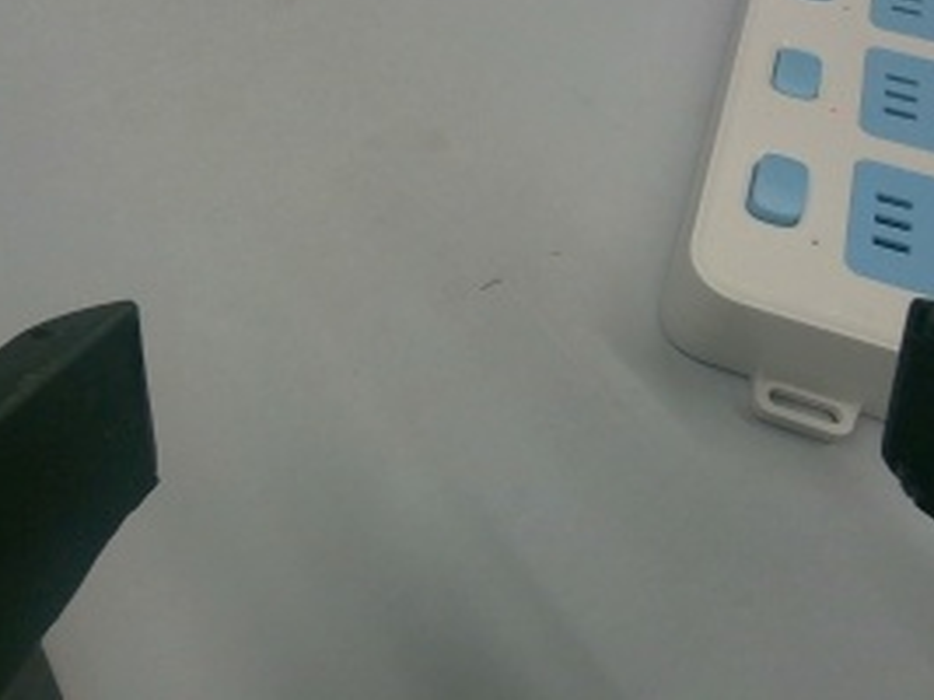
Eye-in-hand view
Question: Held at the same distance in front of a wrist camera, which would block less of the view, the white power strip seen at <862, 208> or the blue switch button seen at <778, 180>?
(A) the blue switch button
(B) the white power strip
Answer: (A) the blue switch button

Question: To lose sight of the white power strip seen at <862, 208> as quickly as possible by panning, which way should the camera go, left or right?
(A) left
(B) right
Answer: (A) left

Question: After exchanging the two side halves of this picture, would the left half contain the white power strip seen at <862, 208>?
(A) no
(B) yes
Answer: (B) yes

Question: Would a sticker reading 'bigger of the pair' be misplaced if it went on the blue switch button seen at <778, 180> rather than the white power strip seen at <862, 208>?
(A) no
(B) yes
Answer: (B) yes

Question: For the blue switch button seen at <778, 180> to come early in a sideways sweep across the picture, which side should the sweep start on, left or right?
(A) right
(B) left
Answer: (A) right

